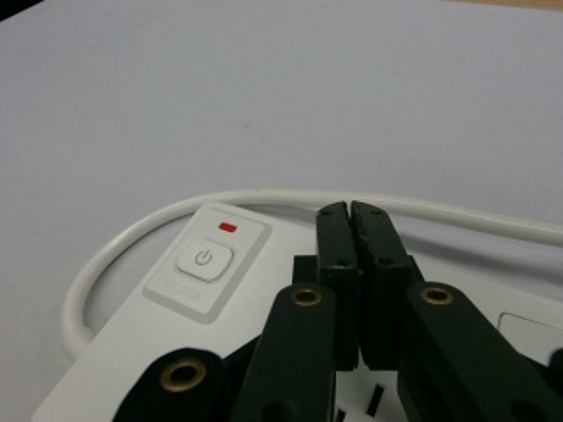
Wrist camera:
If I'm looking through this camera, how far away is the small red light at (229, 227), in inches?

5.2 in.

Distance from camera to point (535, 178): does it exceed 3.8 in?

Yes.

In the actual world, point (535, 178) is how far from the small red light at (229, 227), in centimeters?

12.5 cm.

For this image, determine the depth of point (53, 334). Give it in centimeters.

15.1 cm.

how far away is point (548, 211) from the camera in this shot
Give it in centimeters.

13.7 cm.

